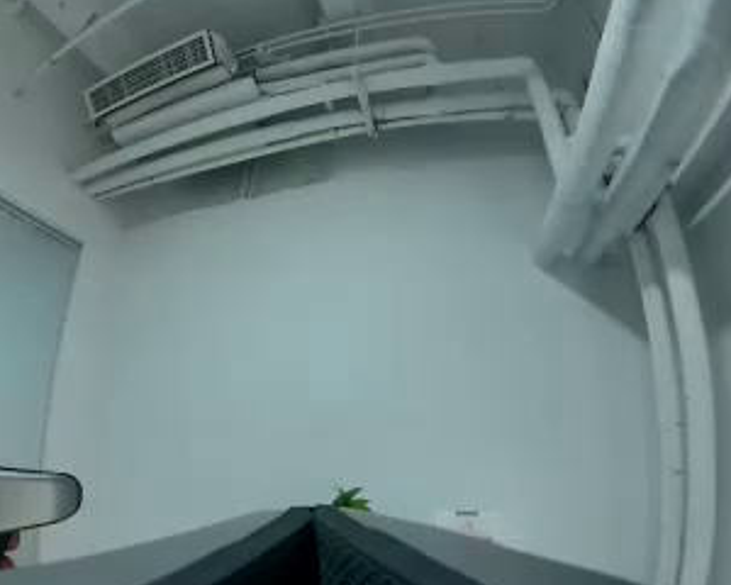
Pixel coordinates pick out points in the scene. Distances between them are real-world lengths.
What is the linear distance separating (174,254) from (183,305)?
0.406m

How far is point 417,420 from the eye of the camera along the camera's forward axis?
5.147 ft

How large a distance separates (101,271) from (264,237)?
1.301m

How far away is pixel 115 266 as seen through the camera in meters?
2.331

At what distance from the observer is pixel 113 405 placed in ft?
6.246

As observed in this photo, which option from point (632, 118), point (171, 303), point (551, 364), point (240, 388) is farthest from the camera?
point (171, 303)

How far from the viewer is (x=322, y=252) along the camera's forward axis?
197.2 centimetres

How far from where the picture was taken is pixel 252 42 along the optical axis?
2.071m

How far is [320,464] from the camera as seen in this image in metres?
1.571

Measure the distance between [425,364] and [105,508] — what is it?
2041mm

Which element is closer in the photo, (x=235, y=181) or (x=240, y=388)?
(x=240, y=388)

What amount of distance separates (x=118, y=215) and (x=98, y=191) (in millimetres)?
337

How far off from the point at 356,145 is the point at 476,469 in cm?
187.9

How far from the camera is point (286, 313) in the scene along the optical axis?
188.5cm

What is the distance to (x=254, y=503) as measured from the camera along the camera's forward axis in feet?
5.089

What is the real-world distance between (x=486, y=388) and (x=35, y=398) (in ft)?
8.179

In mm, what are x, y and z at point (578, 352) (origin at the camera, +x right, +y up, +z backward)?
(947, -250, -1540)

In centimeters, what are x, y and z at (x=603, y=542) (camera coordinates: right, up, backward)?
(101.9, -99.9, -123.0)

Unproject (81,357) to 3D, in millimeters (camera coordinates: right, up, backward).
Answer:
(-1846, -405, -1967)

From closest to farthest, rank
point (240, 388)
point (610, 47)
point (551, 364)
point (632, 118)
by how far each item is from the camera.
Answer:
point (610, 47)
point (632, 118)
point (551, 364)
point (240, 388)

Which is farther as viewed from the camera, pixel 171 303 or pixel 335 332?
pixel 171 303

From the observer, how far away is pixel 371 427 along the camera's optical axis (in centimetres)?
159.4

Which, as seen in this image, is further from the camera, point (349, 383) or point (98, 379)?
point (98, 379)
